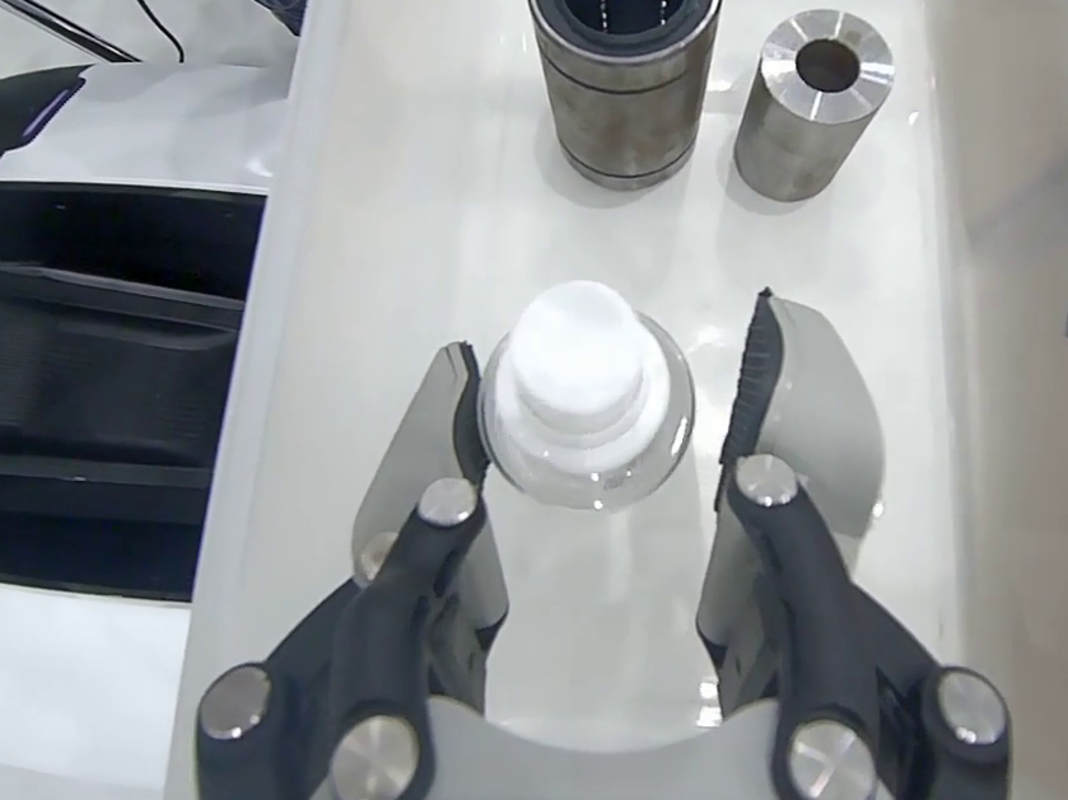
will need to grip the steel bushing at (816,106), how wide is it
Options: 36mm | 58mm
36mm
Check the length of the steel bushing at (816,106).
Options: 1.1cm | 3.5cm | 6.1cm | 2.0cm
6.1cm
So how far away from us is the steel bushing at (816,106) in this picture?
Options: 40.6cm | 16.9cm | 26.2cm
16.9cm
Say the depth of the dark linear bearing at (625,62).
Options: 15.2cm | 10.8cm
15.2cm
